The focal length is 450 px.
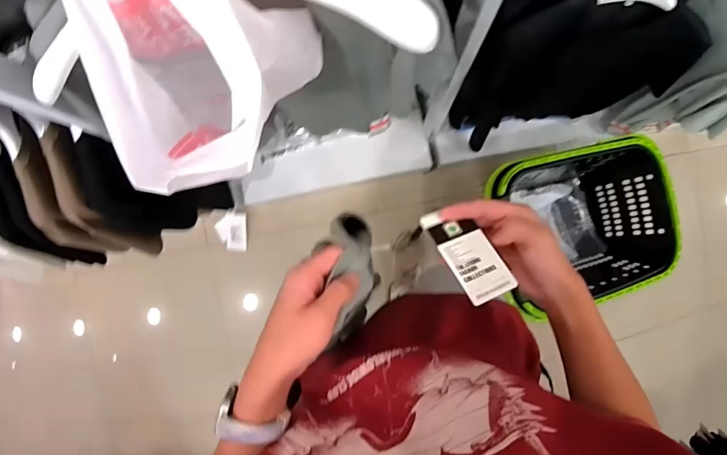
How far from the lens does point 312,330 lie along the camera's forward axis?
1.111 feet

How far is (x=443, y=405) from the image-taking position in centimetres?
32.5

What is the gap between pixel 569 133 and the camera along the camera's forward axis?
134.8 cm

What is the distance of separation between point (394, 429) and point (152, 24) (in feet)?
1.290

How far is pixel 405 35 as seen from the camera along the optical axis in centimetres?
36.5

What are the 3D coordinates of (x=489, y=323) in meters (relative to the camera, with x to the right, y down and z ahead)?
(0.146, 0.110, 0.497)

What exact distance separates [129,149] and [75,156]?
0.460 meters

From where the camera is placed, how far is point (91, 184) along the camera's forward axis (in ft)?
2.236

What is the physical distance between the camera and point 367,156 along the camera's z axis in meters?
1.340

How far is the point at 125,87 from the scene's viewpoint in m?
0.292

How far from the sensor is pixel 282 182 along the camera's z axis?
1.390 metres

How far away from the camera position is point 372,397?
0.377 meters

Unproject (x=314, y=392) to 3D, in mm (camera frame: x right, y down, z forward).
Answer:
(-47, 162, 421)

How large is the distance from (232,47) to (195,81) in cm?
27.4

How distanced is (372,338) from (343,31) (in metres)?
0.371

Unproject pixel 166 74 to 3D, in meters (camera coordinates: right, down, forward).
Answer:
(-0.253, -0.199, 0.520)

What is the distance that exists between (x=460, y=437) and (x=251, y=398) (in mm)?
171
